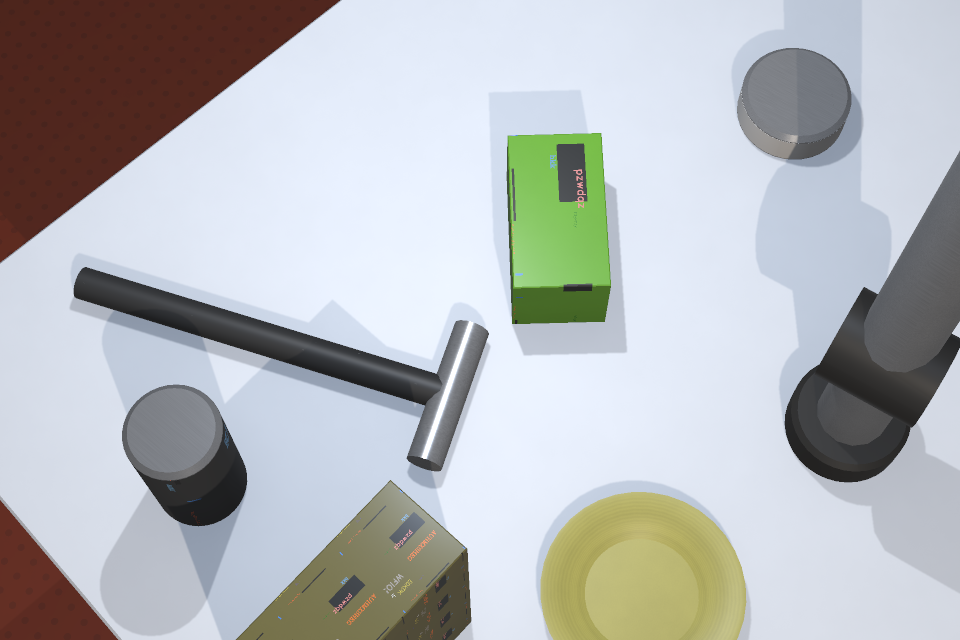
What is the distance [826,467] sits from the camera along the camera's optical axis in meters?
1.13

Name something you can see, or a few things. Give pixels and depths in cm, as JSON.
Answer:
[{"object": "hammer", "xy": [314, 354], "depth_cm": 116.1}, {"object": "box", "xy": [557, 228], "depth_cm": 115.0}]

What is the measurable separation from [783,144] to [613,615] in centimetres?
38.7

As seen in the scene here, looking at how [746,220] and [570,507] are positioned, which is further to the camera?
[746,220]

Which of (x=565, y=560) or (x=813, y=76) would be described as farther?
(x=813, y=76)

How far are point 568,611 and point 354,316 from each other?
275mm

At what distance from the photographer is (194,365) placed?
3.888 feet

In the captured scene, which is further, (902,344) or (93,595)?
(93,595)

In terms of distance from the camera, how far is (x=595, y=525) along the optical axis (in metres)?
1.12

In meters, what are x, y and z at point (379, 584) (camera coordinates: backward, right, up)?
(-0.912, -0.058, -0.152)

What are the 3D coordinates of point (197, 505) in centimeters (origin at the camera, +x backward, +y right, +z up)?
(-108.7, -19.3, -12.7)

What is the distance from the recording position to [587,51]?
1.29 m

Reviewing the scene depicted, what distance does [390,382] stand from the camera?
1.15 metres

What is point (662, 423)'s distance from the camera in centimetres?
116.5

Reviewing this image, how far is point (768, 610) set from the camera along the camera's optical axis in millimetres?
1112

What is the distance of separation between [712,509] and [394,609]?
1.048 feet

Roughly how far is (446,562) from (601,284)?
0.29 meters

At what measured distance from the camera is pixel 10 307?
1.20 m
